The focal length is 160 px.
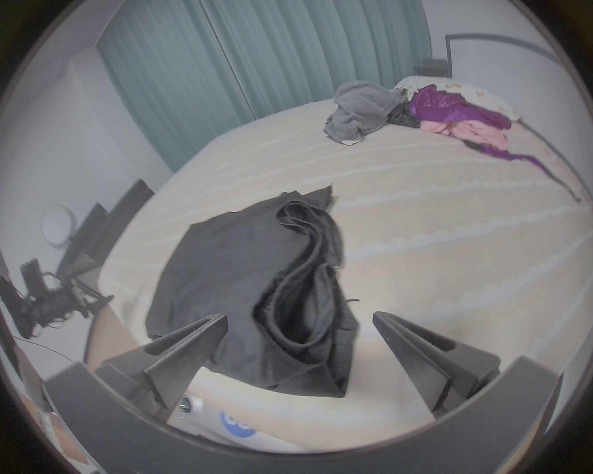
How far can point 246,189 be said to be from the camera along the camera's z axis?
33.0 cm

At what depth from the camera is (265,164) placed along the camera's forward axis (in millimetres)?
380

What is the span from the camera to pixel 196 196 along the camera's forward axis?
1.388 feet

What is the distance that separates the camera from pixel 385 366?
0.094 metres

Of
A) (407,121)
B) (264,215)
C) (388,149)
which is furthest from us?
(407,121)

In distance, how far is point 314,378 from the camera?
0.320ft

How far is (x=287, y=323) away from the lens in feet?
0.436

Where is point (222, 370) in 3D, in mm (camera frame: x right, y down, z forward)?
(-67, 120, 111)

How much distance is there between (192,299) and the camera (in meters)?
0.177

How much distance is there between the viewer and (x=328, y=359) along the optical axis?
0.349 ft

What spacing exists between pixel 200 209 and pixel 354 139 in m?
0.398

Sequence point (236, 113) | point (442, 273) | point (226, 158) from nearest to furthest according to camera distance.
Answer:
point (442, 273)
point (226, 158)
point (236, 113)

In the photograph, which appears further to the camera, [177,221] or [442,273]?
[177,221]

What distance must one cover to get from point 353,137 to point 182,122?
82.89 inches

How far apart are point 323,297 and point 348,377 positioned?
70mm

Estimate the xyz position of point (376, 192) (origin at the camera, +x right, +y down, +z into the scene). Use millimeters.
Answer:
(114, -64, 207)

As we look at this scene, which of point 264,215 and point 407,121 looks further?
point 407,121

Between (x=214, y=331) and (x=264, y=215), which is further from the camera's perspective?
(x=264, y=215)

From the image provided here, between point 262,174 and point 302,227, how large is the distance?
227mm

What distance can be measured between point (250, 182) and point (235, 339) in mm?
315

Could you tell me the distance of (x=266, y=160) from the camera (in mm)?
398

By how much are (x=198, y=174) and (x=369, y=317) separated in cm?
73.1

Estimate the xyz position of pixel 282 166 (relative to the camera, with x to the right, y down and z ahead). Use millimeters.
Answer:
(-31, -159, 342)
